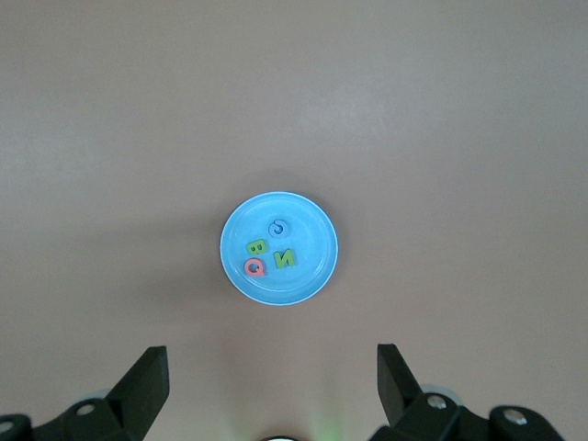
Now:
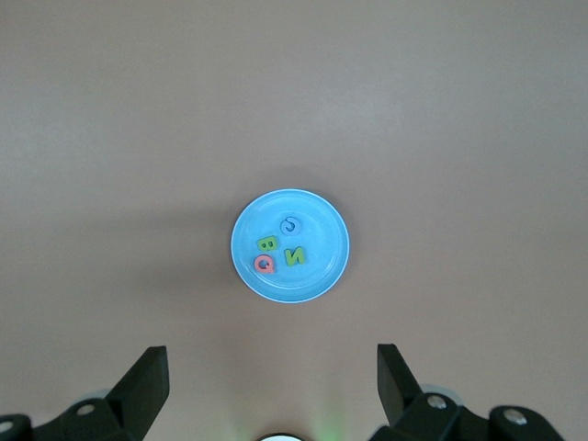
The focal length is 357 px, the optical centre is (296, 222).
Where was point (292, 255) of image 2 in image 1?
[282, 258]
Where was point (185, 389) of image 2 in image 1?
[181, 395]
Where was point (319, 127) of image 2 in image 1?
[302, 129]
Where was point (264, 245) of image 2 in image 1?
[253, 249]
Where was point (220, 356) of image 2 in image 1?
[214, 361]
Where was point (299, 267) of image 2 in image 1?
[289, 269]
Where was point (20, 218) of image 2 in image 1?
[11, 231]
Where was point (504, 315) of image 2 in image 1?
[497, 310]
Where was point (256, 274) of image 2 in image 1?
[247, 277]
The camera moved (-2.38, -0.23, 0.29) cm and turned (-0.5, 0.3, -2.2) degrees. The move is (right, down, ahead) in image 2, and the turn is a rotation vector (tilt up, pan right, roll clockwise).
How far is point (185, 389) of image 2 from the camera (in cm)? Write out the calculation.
In image 1: (181, 395)
Lens distortion: small
With the camera's turn undone = (181, 395) rotated by (0.5, -0.3, 2.2) degrees = (173, 387)
Shift in x = 173 − 185 = -12 px
Pixels from centre = 173 − 296 = -123 px
Depth = (focal length × move right − pixels from centre × move ahead) / shift = (357 × (-2.38) − (-123) × 0.29) / (-12) = (-849.66 − (-35.67)) / (-12) = -813.99 / (-12) = 67.8 cm
